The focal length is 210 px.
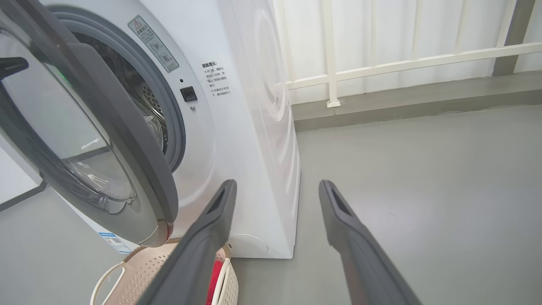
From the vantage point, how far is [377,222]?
0.596 meters

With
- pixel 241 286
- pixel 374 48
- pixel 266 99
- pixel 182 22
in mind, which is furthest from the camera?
pixel 374 48

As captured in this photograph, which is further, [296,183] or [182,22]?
[296,183]

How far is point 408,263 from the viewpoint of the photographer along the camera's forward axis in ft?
1.579

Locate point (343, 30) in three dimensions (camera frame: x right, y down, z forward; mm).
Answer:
(363, -684, 1016)

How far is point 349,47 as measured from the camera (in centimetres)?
105.2

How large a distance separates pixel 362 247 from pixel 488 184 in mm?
828

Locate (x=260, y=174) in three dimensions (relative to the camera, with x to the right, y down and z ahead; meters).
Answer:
(-0.019, 0.010, 0.382)

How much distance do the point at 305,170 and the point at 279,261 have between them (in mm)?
408

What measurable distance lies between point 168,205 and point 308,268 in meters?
0.405

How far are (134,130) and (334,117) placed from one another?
1.038 metres

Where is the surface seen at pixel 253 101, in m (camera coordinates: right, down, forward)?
(-0.028, -0.109, 0.336)

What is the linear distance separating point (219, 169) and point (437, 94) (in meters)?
1.192

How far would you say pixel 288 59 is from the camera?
1.113 meters

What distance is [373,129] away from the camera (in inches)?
40.34

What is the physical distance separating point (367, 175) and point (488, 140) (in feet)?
1.653

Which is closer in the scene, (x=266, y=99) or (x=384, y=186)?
(x=266, y=99)

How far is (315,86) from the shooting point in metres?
1.212

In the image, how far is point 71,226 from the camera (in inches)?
36.83

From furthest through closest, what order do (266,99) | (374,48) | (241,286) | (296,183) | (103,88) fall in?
(374,48)
(296,183)
(241,286)
(266,99)
(103,88)

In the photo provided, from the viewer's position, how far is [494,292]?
0.387m

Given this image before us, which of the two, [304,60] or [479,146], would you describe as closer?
[479,146]

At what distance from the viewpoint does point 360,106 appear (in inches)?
43.47
